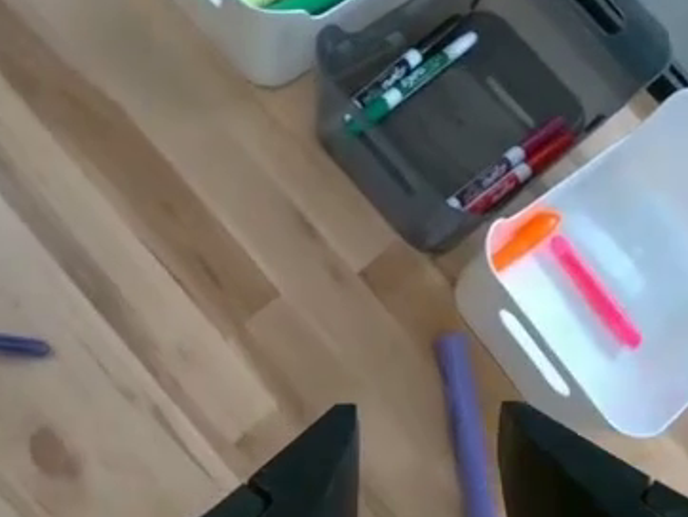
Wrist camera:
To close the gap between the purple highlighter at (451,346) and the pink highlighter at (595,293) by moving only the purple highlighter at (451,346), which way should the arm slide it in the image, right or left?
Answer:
right
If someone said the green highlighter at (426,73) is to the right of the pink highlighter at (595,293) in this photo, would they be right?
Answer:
no
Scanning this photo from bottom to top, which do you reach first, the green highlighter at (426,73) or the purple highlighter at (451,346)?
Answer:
the purple highlighter
